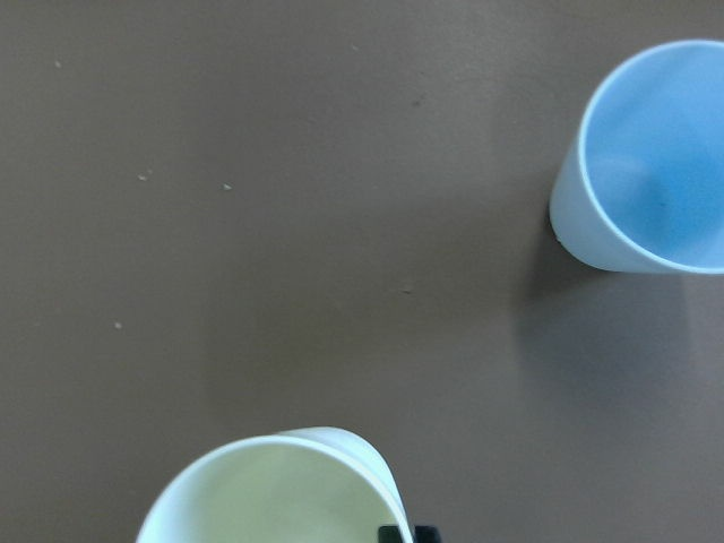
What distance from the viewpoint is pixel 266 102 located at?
272mm

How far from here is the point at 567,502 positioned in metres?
0.23

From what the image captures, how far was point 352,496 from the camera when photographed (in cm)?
20.4

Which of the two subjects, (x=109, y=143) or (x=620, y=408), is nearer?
(x=620, y=408)

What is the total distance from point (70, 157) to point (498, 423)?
0.26 meters

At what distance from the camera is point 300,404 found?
251 mm

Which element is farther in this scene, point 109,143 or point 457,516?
point 109,143

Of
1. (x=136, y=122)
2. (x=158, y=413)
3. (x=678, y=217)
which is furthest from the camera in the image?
(x=136, y=122)

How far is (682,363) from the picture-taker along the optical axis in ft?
0.77

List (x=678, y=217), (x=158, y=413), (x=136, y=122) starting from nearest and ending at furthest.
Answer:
(x=678, y=217) < (x=158, y=413) < (x=136, y=122)

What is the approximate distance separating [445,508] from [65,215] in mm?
242

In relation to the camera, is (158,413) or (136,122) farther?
(136,122)

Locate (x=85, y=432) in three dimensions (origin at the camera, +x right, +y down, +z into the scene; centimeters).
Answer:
(-13.9, 8.1, 26.1)

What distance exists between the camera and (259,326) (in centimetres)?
25.8

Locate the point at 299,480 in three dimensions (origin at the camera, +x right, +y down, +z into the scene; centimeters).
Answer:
(-2.5, 8.2, 20.5)

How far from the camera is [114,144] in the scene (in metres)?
0.28

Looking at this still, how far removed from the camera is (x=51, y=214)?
0.910 ft

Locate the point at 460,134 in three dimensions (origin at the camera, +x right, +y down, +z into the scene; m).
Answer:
(0.048, -0.067, 0.260)

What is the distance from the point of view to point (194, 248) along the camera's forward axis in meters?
0.27

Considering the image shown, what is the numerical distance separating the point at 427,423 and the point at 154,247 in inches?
6.40

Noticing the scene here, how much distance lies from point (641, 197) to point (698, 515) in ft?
0.47

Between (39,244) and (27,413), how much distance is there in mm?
87

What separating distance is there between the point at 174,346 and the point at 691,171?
0.25 meters
